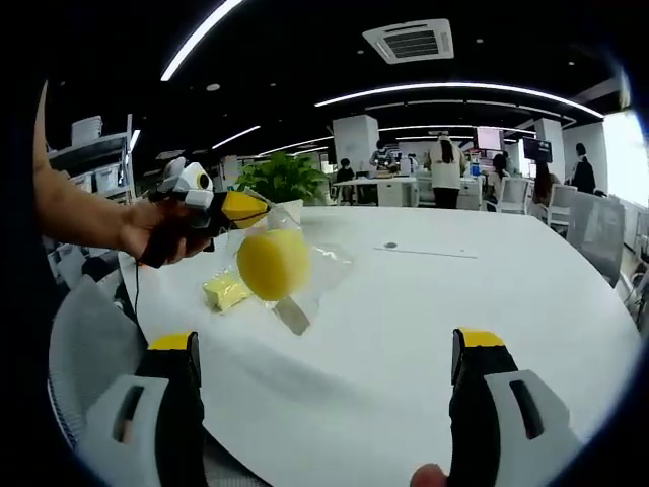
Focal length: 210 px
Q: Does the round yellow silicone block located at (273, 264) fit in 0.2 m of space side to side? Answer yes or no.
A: yes
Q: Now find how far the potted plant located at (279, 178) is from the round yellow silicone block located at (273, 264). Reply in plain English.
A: Roughly 0.600 m.
